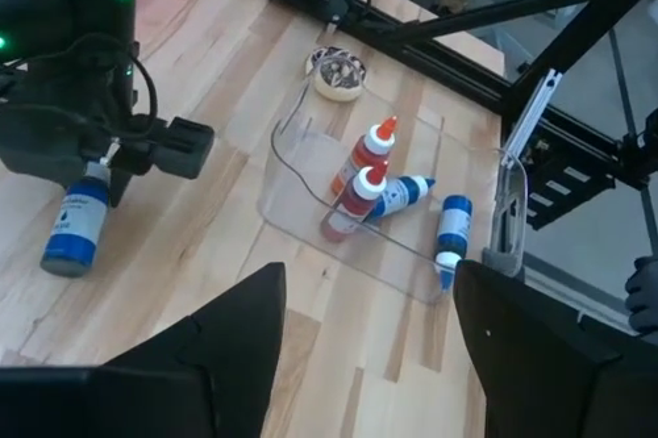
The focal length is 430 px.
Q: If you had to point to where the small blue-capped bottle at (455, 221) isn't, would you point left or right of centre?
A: Left
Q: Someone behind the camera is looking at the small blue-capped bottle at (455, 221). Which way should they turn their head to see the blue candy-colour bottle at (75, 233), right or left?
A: Left
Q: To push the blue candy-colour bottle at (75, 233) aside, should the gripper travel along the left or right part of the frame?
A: Left
